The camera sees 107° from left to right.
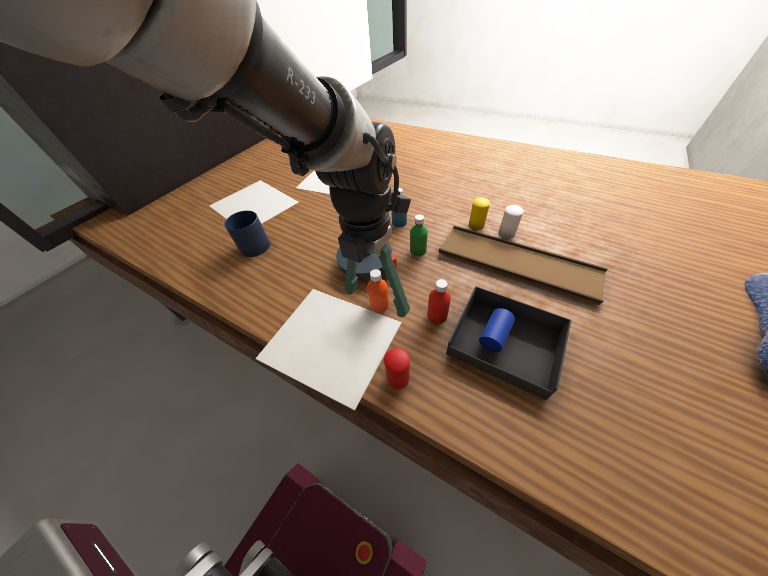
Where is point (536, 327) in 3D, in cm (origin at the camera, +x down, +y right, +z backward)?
(9.6, 37.1, -69.4)

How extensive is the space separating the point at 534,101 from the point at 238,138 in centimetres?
325.5

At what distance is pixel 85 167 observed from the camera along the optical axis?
3.231 ft

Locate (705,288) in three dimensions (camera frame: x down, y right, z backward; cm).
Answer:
(0.1, 83.5, -74.0)

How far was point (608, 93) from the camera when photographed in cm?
283.1

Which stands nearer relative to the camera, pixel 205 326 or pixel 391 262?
pixel 391 262

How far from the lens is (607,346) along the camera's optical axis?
0.655 meters

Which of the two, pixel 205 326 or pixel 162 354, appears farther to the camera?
pixel 162 354

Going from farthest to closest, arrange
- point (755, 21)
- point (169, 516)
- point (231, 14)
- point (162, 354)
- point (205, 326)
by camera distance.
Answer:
point (755, 21) > point (162, 354) > point (169, 516) > point (205, 326) > point (231, 14)

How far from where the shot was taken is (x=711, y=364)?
61.4cm

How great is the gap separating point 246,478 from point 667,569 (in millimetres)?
1287

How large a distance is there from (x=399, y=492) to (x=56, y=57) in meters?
1.345

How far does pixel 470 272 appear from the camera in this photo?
0.828 meters

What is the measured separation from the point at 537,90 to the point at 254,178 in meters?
3.328

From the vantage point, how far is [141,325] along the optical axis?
5.611 feet

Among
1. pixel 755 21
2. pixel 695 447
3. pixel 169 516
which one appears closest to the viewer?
pixel 695 447

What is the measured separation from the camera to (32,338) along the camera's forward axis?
66.89 inches

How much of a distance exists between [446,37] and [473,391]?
3.984 m

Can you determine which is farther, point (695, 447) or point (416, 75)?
point (416, 75)

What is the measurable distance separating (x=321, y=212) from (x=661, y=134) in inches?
145.54

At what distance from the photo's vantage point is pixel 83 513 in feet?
3.698

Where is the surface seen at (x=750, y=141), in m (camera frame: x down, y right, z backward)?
(-0.909, 2.275, -1.770)

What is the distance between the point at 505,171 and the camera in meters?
1.173
